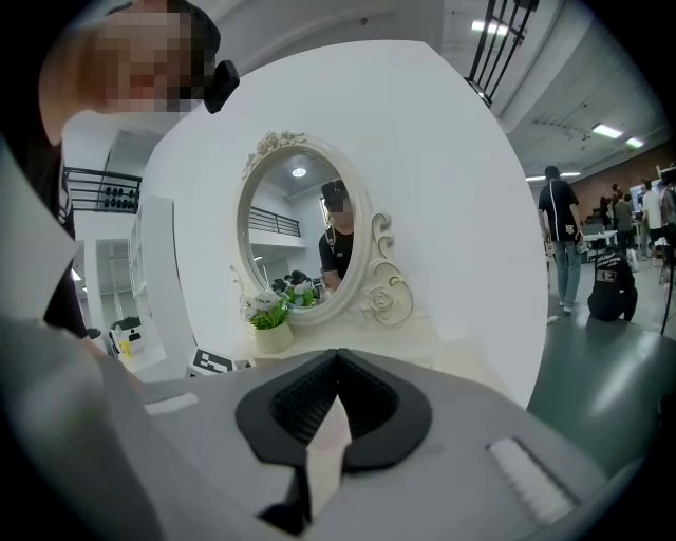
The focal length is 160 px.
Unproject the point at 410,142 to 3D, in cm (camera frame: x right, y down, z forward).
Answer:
(20.8, -36.8, 36.4)

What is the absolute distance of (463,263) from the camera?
360 mm

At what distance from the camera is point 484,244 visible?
0.340 metres

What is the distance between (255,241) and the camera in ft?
1.956

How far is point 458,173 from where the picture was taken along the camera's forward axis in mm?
341

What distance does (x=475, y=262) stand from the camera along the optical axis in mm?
350

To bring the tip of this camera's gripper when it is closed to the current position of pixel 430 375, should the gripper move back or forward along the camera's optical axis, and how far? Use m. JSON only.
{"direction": "back", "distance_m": 0.040}

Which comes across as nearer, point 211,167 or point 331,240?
point 331,240

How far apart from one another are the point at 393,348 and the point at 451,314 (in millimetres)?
189

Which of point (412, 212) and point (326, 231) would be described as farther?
point (326, 231)

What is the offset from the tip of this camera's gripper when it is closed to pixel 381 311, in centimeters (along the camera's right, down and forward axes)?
(12.7, 6.0, 31.5)

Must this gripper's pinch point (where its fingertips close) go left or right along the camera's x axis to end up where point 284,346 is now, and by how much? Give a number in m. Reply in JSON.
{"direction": "left", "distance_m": 0.160}

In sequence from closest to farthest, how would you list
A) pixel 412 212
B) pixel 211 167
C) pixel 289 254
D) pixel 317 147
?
pixel 412 212 → pixel 317 147 → pixel 289 254 → pixel 211 167

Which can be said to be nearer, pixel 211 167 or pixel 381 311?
pixel 381 311

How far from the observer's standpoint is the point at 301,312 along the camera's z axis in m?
0.502

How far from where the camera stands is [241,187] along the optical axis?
1.742 feet

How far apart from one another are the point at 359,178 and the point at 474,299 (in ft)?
1.521

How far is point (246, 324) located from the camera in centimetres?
60.1

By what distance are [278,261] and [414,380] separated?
58.2cm

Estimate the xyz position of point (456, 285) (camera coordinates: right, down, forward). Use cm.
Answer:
(31.6, 4.2, 36.8)

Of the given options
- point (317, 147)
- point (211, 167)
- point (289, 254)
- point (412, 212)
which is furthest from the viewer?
point (211, 167)

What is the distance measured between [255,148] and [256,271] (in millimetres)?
508

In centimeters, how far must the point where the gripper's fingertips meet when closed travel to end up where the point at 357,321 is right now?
36.4

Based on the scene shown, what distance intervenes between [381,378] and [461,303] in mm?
434

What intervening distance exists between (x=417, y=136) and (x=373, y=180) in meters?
0.200

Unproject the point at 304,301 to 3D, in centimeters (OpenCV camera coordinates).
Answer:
(-11.5, 11.0, 53.9)

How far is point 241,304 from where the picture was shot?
60.4 cm
